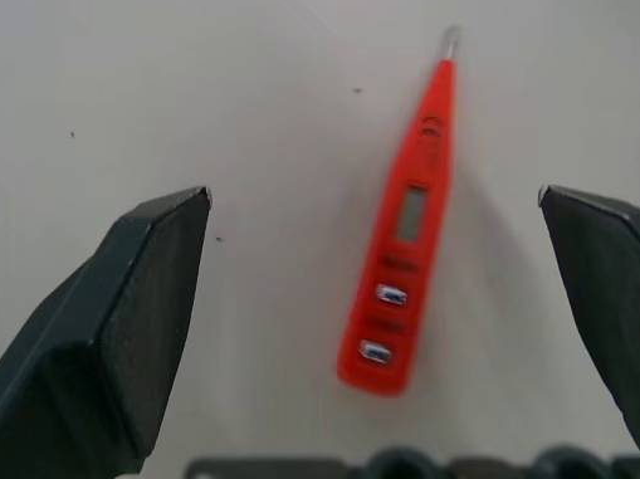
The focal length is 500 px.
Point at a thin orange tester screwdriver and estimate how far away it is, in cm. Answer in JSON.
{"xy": [380, 340], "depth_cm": 11.5}
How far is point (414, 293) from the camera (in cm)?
12.0
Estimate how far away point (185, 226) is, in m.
0.088
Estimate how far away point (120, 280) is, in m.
0.065
